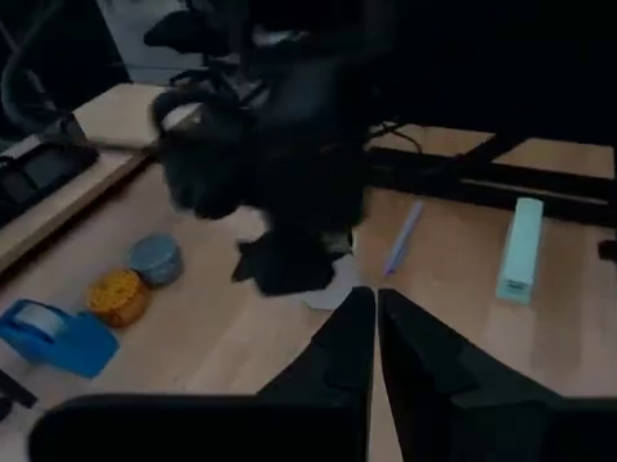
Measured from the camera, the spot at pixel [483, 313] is 0.42 meters away.
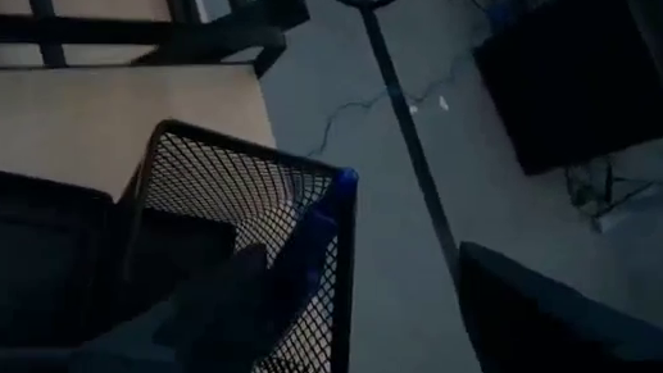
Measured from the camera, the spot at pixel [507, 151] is 1.77 meters away.
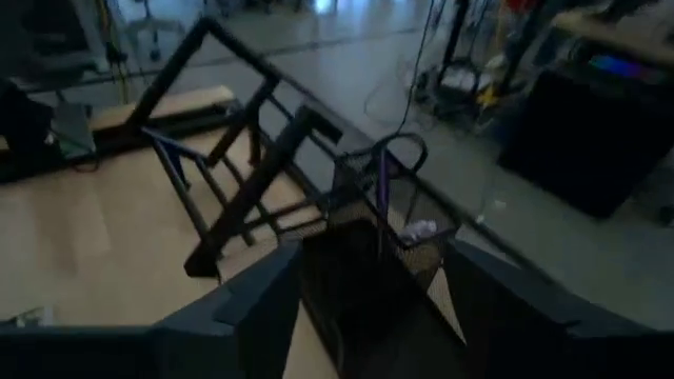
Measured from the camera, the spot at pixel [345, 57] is 2.88 meters away.
